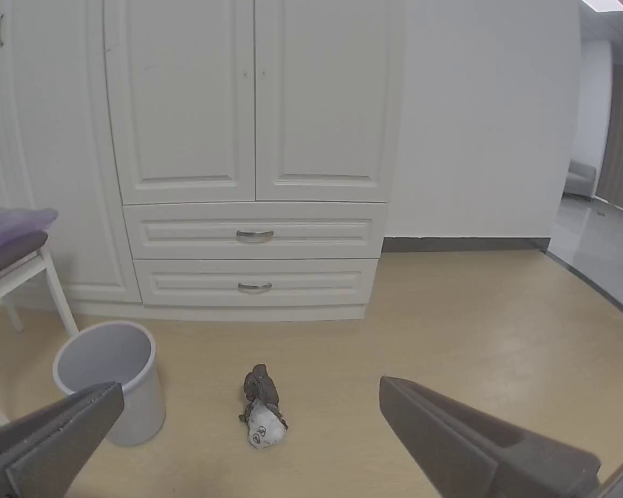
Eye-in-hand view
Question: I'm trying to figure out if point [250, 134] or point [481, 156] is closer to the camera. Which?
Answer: point [250, 134]

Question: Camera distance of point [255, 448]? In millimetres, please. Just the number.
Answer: 561

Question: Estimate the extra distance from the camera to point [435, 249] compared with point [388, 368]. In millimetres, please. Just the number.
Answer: 805

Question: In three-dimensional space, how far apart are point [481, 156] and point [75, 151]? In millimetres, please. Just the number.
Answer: 1820

